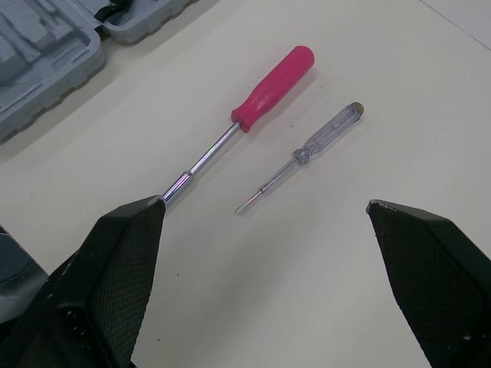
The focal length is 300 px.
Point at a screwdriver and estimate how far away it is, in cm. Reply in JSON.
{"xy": [350, 115], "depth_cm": 24.1}
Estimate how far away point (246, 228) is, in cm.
22.0
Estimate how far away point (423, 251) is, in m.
0.072
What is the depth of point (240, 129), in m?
0.238
